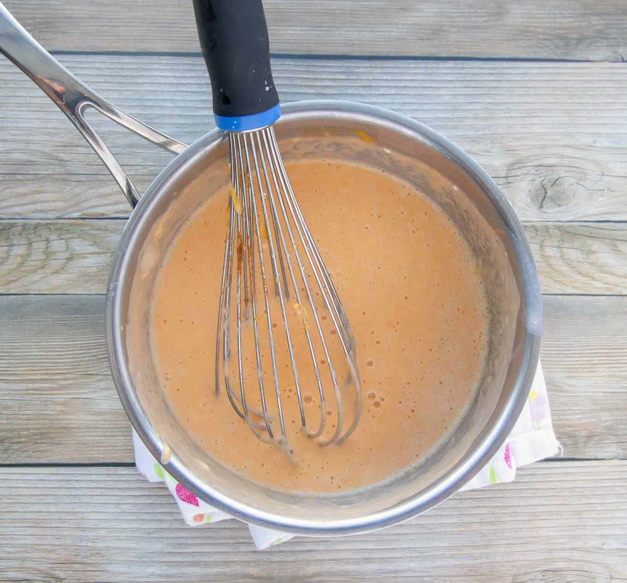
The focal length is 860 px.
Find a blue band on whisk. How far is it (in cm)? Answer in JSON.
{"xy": [249, 120], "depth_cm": 33.6}
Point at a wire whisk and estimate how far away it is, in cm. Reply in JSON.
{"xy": [293, 282], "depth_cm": 37.8}
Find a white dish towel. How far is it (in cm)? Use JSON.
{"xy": [496, 471], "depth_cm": 44.4}
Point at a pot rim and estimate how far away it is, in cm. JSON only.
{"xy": [428, 492], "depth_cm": 37.0}
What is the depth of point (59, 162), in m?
0.448
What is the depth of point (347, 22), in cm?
44.6
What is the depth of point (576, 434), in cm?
46.0
